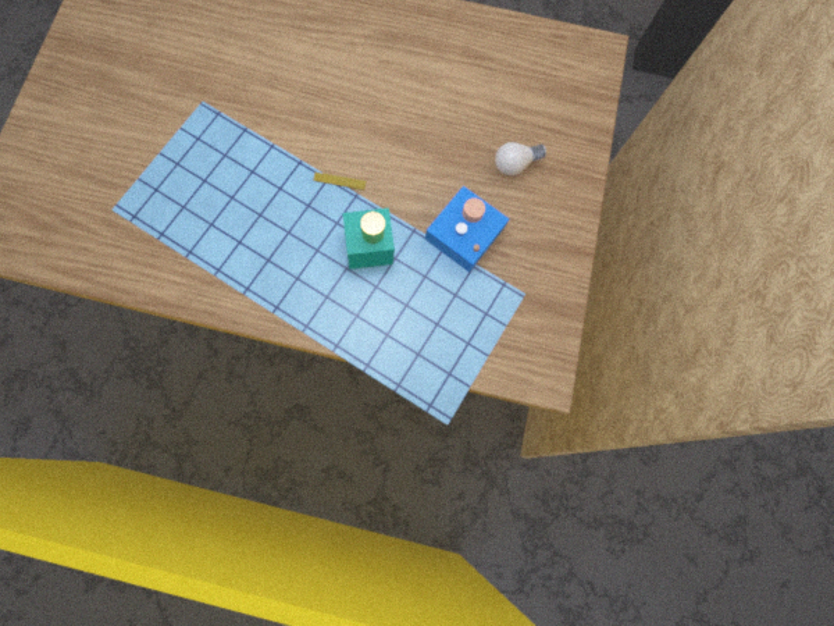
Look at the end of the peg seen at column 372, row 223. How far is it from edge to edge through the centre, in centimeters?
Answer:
3.5
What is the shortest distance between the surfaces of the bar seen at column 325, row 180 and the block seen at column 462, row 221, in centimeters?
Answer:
13.6
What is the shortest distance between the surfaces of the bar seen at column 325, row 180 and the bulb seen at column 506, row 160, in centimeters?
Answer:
22.6
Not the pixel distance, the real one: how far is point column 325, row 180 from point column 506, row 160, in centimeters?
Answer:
31.1
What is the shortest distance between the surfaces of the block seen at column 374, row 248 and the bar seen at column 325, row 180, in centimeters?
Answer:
7.0
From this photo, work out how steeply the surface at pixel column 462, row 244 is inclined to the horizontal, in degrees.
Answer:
2
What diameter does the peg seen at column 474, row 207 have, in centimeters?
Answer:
3.4
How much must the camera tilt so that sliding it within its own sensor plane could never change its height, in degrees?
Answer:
15
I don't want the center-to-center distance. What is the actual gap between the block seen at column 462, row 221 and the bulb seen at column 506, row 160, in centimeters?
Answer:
7.3
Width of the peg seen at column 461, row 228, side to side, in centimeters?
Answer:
1.8
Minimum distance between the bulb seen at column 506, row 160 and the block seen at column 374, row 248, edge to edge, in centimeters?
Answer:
21.4
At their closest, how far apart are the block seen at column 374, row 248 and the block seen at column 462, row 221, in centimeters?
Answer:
5.8
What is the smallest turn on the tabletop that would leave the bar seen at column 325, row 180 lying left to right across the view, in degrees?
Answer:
10
